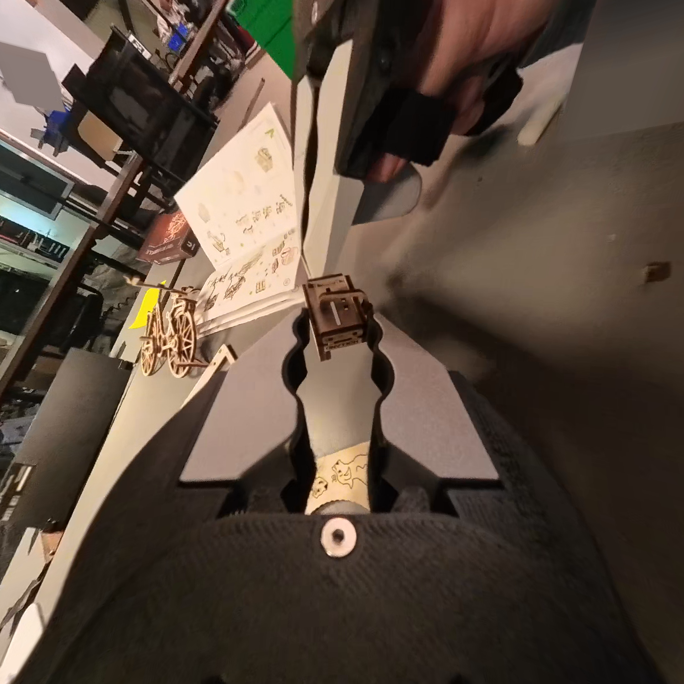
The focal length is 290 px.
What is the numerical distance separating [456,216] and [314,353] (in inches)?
4.70

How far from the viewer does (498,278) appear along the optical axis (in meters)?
0.135

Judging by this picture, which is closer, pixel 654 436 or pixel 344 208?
pixel 654 436

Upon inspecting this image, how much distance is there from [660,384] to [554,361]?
1.10 inches

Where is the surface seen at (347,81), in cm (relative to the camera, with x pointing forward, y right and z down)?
(10.5, 0.2, -9.5)

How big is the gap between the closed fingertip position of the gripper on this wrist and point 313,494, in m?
0.098

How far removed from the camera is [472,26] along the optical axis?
0.107 m

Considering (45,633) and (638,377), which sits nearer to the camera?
(45,633)

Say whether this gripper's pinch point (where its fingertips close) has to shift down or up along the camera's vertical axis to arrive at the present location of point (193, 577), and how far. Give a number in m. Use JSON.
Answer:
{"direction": "down", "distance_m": 0.052}

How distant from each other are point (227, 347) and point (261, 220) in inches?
5.04

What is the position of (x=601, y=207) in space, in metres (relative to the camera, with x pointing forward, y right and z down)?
(0.120, 0.108, -0.056)

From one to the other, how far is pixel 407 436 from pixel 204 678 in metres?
0.053

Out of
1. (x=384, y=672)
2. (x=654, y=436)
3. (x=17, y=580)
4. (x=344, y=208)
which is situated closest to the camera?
(x=384, y=672)

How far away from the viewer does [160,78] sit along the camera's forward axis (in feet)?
5.344

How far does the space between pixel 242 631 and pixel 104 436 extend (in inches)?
21.69

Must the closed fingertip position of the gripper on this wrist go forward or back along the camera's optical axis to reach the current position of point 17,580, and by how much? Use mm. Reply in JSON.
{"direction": "forward", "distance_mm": 234}

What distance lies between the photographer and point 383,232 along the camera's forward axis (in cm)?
19.4

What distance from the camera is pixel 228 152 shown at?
0.261 meters

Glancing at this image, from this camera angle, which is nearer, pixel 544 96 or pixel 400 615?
pixel 400 615

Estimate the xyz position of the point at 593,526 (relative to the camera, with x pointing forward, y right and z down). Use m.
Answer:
(0.089, 0.078, 0.057)

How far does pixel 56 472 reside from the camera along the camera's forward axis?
420 millimetres

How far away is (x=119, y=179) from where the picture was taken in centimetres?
200.1

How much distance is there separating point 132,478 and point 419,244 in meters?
0.168

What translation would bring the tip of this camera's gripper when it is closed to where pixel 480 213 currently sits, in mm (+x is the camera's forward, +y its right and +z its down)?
(2, 74, -54)

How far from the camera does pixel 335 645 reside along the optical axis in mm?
39

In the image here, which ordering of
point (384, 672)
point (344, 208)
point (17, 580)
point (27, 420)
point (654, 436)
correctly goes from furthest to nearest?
point (27, 420) > point (17, 580) > point (344, 208) > point (654, 436) > point (384, 672)

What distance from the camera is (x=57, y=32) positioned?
4.779 metres
